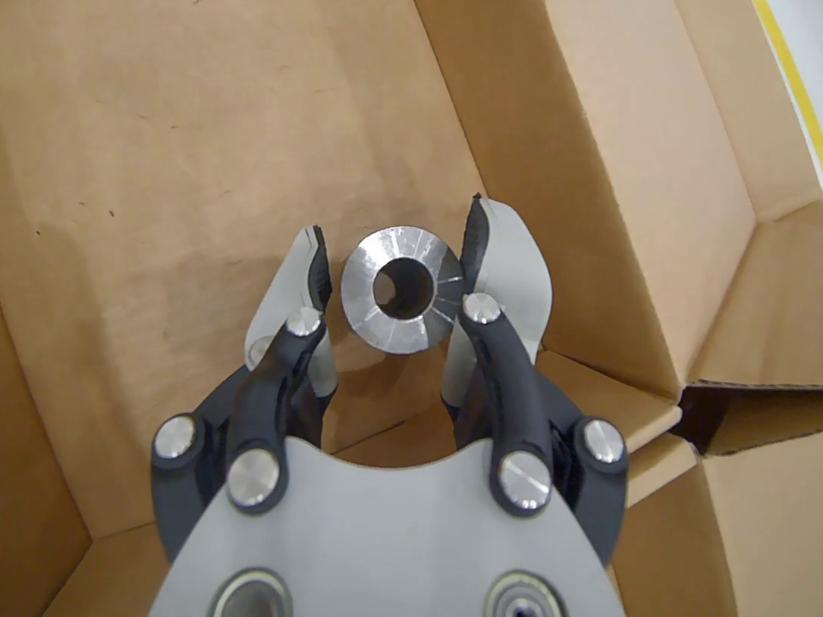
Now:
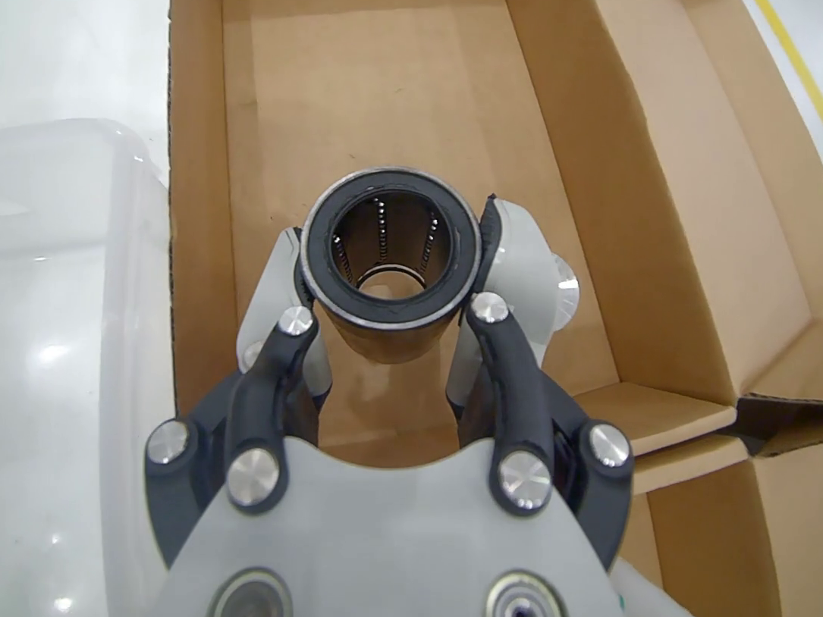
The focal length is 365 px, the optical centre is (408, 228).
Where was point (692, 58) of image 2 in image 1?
out of view
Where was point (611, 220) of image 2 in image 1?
[516, 157]
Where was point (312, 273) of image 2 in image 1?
moved
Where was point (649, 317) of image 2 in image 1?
[570, 282]
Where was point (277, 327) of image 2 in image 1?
on the gripper
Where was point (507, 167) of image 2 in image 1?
[377, 97]
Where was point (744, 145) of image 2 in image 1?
[680, 26]
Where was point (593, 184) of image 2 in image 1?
[490, 108]
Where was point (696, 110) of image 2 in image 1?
out of view
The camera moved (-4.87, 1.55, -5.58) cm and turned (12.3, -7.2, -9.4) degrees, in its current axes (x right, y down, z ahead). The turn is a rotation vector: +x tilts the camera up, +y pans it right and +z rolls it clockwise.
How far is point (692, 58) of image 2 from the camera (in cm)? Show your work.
In image 1: out of view, so can't triangulate
Depth by eye ≈ 26.4 cm
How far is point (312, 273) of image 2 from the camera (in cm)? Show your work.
In image 1: it moved, so can't triangulate
Depth by eye ≈ 10.3 cm
